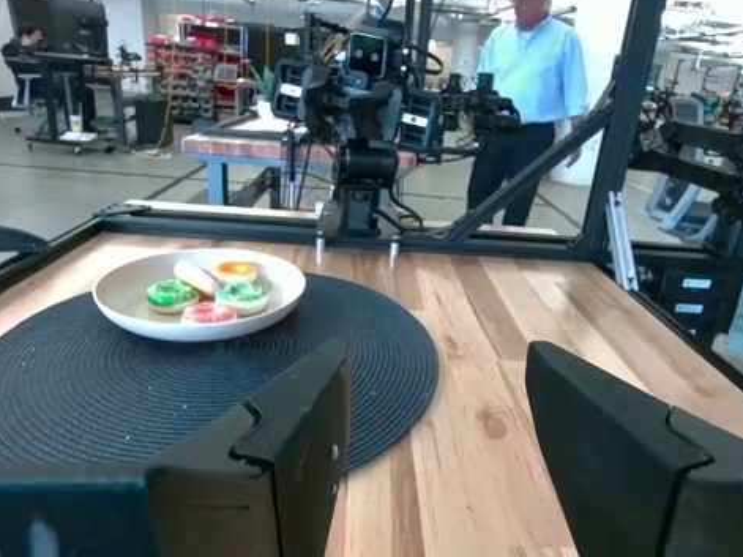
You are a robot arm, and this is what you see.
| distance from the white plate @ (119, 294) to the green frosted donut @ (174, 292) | 51 millimetres |
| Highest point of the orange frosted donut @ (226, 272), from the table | 28 millimetres |
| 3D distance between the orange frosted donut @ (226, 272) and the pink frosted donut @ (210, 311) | 99 millimetres |
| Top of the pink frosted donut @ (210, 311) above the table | 25 millimetres |
